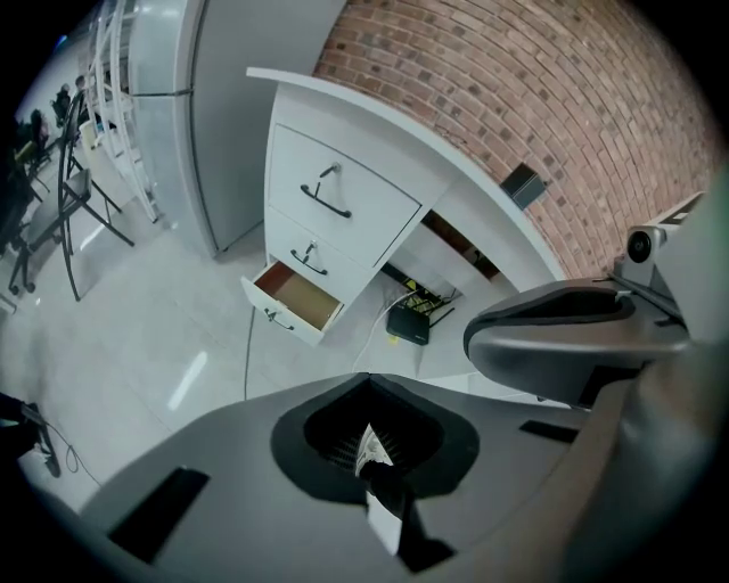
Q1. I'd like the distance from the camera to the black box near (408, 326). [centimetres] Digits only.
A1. 89.1

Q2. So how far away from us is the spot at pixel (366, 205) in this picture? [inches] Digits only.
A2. 11.0

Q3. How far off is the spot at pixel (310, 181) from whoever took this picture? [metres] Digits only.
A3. 0.281

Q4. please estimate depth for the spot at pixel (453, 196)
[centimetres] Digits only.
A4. 22.1

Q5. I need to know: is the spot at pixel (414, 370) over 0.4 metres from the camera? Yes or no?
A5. yes

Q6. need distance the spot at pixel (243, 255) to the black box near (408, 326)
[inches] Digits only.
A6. 35.9

